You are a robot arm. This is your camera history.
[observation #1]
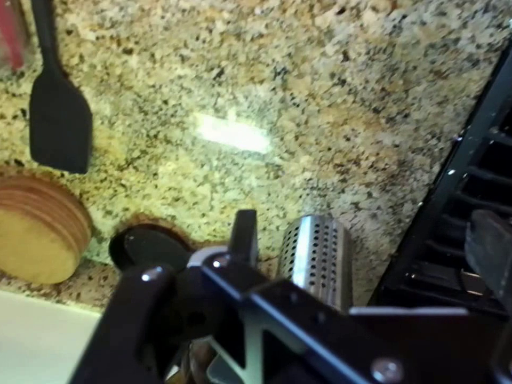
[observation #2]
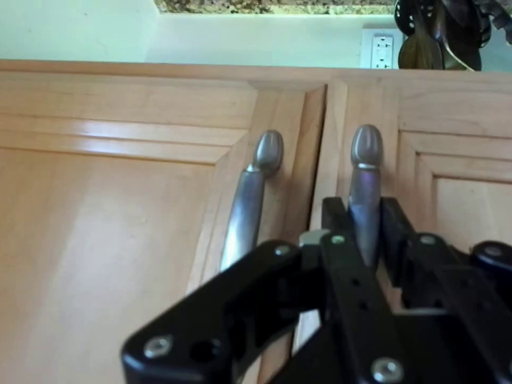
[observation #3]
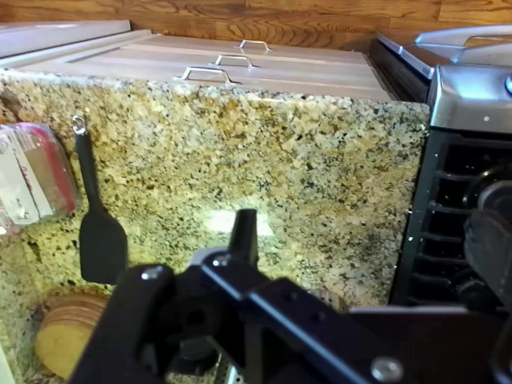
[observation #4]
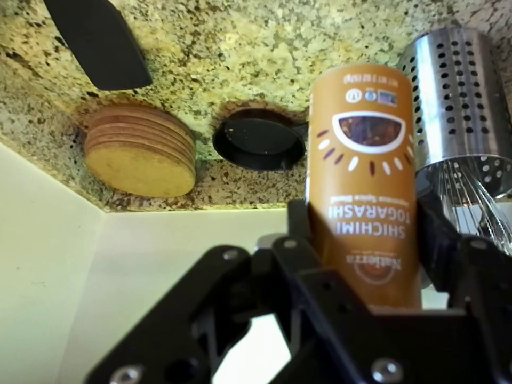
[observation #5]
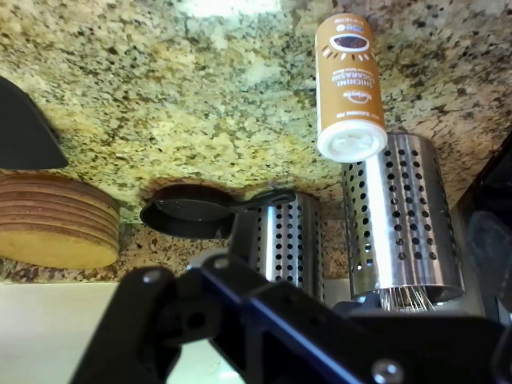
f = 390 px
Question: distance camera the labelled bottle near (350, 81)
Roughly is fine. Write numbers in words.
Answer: two hundred seventy millimetres

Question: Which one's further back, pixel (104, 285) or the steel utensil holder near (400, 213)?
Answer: pixel (104, 285)

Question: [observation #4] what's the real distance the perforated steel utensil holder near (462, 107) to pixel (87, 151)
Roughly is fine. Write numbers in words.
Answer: five hundred fifty-nine millimetres

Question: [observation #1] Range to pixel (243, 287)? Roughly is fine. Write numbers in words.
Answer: one hundred one millimetres

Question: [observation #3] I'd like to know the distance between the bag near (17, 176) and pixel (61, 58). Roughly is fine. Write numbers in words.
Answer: two hundred eighty-two millimetres

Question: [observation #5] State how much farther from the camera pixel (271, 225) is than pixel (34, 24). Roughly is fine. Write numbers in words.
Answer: two hundred twenty-seven millimetres

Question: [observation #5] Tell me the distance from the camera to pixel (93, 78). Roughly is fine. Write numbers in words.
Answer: three hundred ninety-four millimetres

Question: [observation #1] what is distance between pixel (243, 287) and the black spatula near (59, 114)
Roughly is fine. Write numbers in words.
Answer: six hundred twelve millimetres

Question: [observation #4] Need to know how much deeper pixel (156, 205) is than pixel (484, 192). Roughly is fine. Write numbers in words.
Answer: three hundred sixty-two millimetres

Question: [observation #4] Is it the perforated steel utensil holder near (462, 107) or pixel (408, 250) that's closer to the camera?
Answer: pixel (408, 250)

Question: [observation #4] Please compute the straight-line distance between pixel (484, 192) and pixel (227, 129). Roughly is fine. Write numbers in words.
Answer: four hundred thirteen millimetres

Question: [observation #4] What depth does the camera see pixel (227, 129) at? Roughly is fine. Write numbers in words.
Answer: six hundred seventy-six millimetres

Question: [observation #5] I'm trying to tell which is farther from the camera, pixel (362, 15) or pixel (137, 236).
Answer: pixel (137, 236)

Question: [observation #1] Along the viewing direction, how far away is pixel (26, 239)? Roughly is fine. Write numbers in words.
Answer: six hundred ninety-two millimetres

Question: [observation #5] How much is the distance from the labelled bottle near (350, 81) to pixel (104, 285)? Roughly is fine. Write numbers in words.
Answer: five hundred ninety-two millimetres

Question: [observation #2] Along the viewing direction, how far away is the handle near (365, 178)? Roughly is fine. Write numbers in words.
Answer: one hundred seventy-one millimetres

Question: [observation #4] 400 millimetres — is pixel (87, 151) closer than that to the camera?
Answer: no

